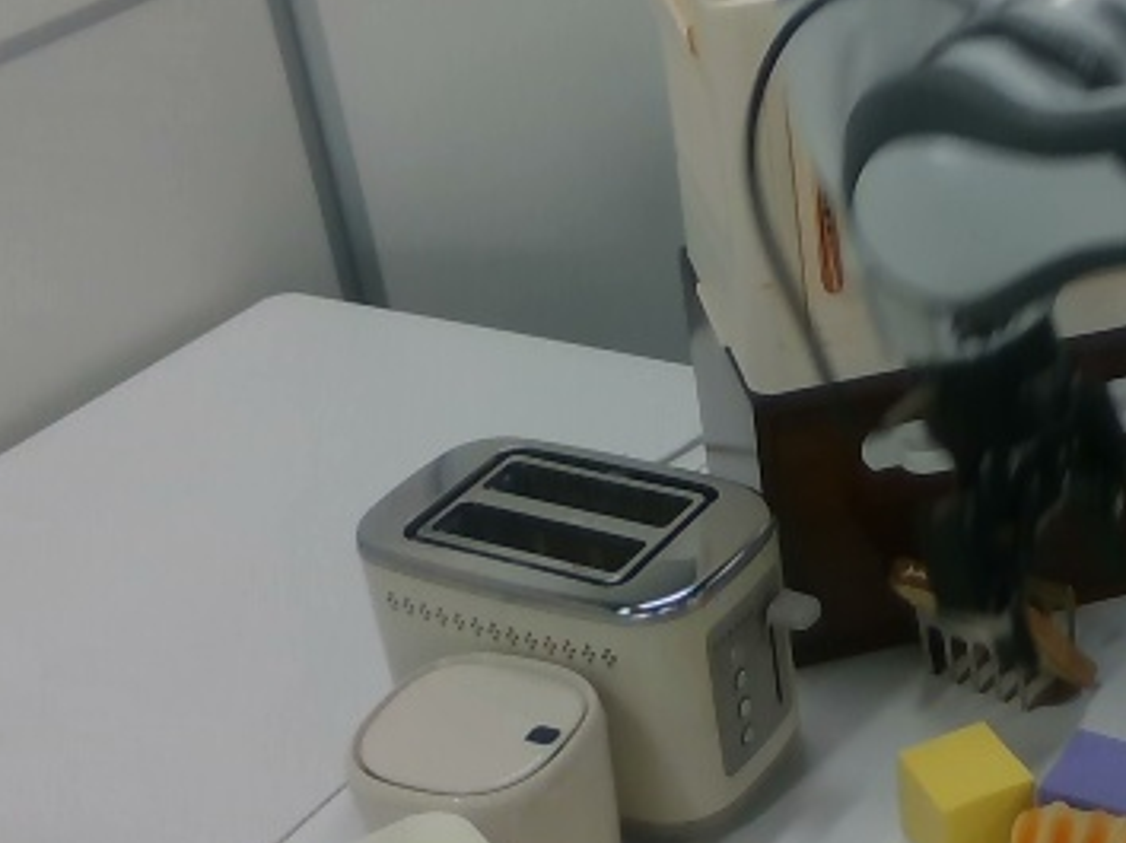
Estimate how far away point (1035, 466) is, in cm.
92.8
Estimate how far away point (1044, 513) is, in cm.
93.7
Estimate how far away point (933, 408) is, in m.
0.897
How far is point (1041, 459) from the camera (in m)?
0.932
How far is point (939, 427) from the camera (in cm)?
90.2
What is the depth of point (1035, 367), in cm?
88.3
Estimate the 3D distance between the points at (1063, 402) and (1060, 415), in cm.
0.6
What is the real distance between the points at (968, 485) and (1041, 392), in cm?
5.8
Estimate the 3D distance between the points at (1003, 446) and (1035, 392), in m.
0.029
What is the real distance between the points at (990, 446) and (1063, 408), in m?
0.039
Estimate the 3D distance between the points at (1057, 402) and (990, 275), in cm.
18.5
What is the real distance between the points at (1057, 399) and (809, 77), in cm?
18.9
